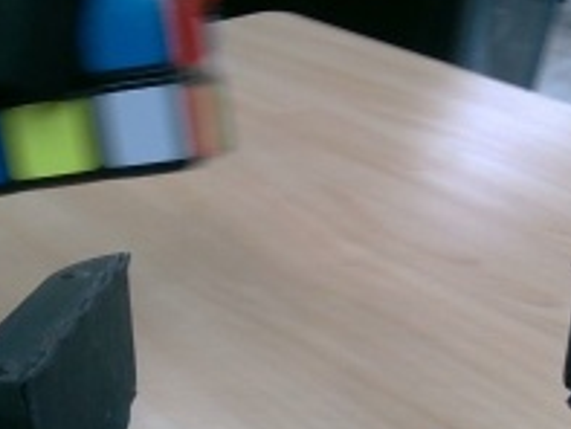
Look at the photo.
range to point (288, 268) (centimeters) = 29.7
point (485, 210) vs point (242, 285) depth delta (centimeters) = 6.8
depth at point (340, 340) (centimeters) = 25.6
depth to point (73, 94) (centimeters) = 12.5
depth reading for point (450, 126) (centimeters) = 44.6
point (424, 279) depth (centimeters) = 29.4
